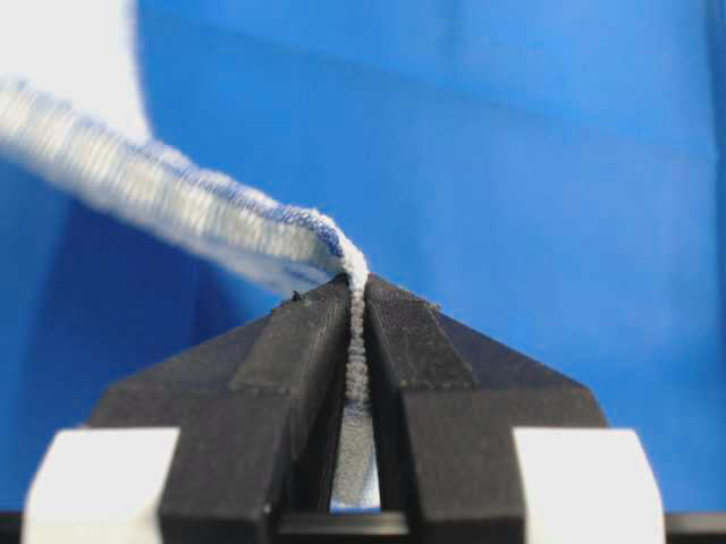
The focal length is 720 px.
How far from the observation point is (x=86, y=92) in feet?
0.99

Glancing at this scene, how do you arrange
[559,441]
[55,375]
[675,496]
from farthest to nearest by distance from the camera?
1. [675,496]
2. [55,375]
3. [559,441]

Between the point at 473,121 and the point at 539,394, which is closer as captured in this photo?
the point at 539,394

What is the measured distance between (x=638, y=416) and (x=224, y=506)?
0.31 m

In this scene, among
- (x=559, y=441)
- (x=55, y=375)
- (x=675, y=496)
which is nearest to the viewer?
(x=559, y=441)

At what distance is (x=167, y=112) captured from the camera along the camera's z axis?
313 mm

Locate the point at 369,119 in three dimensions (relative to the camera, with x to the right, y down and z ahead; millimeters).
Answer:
(9, -71, 344)

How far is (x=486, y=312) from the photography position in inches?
13.08

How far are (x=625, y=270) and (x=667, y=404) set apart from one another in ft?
0.22

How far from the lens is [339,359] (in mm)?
137

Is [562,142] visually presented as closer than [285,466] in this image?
No

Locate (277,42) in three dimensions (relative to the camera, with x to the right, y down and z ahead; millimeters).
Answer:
(-34, -107, 341)

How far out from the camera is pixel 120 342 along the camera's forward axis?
0.28 meters

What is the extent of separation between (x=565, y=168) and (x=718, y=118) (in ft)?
0.37

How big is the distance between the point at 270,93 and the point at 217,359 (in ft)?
0.81

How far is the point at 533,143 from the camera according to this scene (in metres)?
0.37

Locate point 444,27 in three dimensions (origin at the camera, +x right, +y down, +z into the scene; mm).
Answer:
(49, -125, 375)

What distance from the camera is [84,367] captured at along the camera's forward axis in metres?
0.27

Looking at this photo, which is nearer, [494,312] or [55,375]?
[55,375]

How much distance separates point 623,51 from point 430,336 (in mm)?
351

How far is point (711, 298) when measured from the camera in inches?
14.71

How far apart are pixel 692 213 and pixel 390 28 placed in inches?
7.45

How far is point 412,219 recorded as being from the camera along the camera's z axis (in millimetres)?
335
